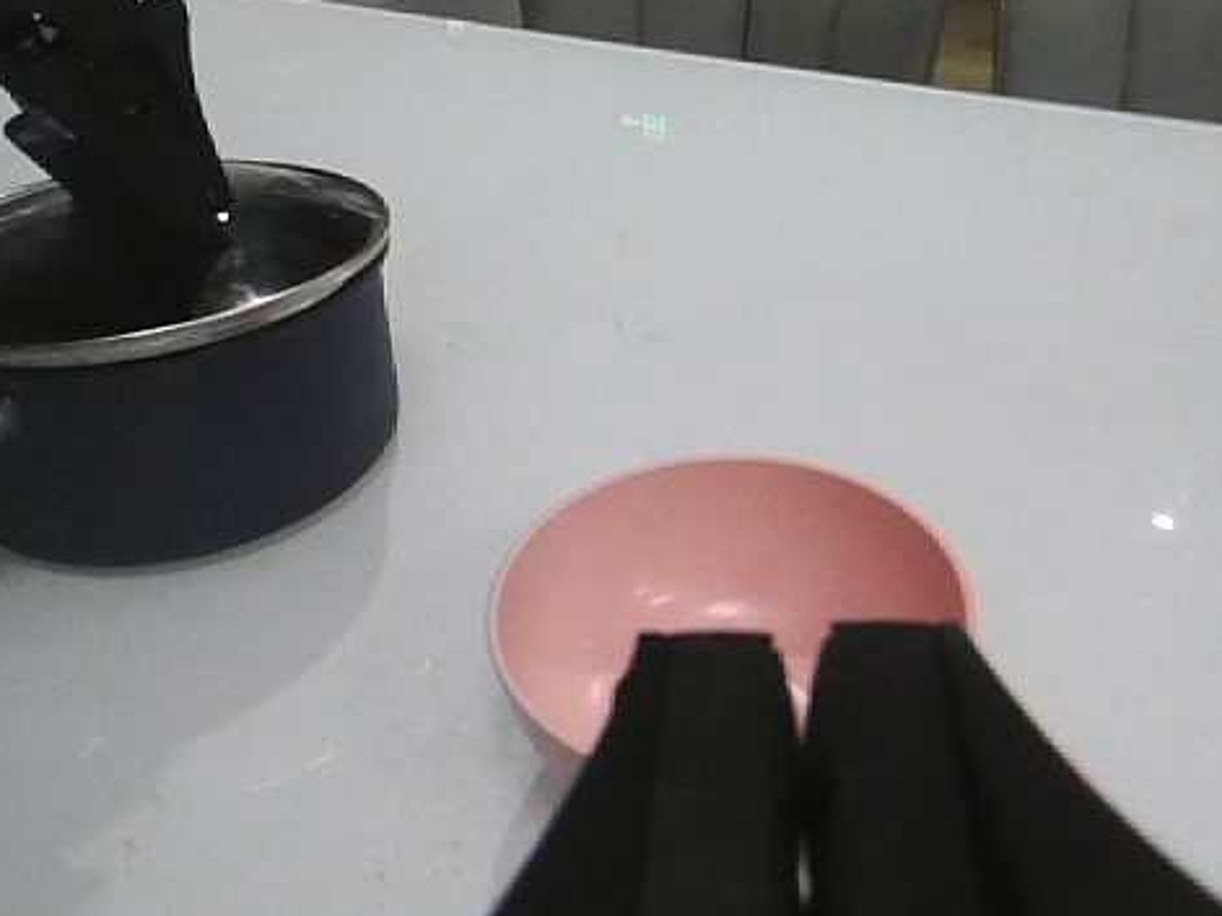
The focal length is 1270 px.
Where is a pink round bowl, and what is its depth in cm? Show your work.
Pixel: (764, 546)
Edges: (491, 645), (937, 536)
Span in pixels = √((937 − 491)² + (645 − 536)²) = 459 px
Real span ≈ 13.6 cm
Distance = focal length × real span ÷ span in pixels = 1270 × 13.6 ÷ 459 = 37.6 cm
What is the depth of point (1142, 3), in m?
1.24
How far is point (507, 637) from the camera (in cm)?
34.7
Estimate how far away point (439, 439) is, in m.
0.52
